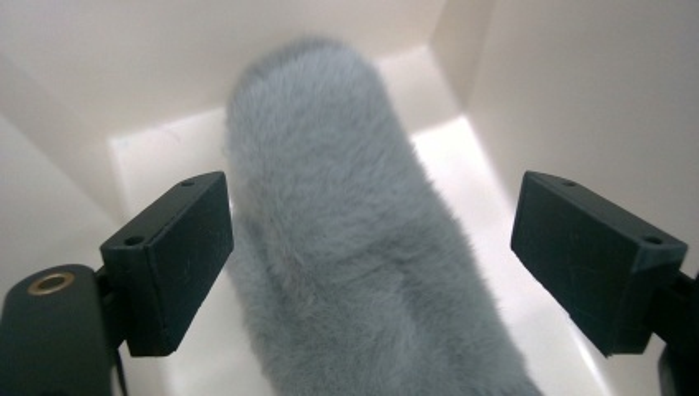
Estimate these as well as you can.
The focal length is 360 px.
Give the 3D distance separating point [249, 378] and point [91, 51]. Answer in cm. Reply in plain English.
It's about 17.8 centimeters.
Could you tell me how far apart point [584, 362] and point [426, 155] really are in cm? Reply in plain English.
Estimated: 14.6 centimeters.
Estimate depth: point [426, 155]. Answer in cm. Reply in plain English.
Close to 22.7 centimeters.
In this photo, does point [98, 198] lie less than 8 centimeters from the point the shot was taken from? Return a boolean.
false
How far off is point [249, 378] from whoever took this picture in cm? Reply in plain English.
That's 18.1 centimeters.
